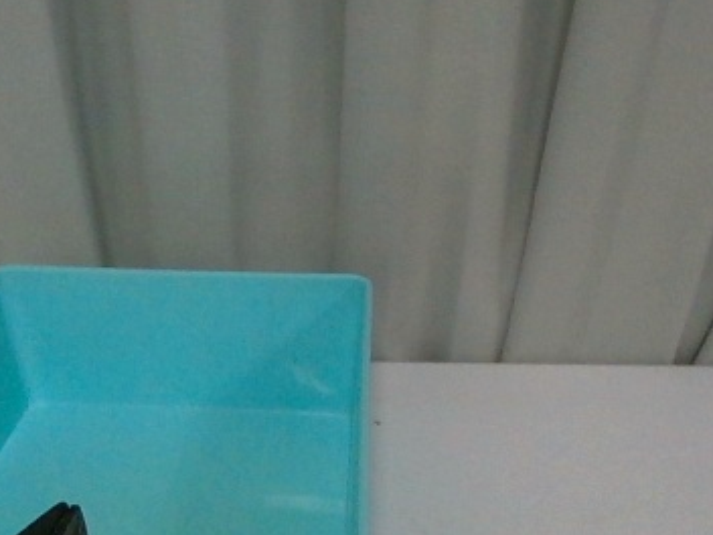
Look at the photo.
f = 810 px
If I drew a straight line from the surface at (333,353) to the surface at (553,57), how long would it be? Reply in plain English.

About 22.6 centimetres.

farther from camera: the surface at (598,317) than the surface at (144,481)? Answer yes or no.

Yes.

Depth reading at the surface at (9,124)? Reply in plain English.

Somewhere near 49.2 centimetres.

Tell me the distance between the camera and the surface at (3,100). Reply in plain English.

It's 48.5 centimetres away.

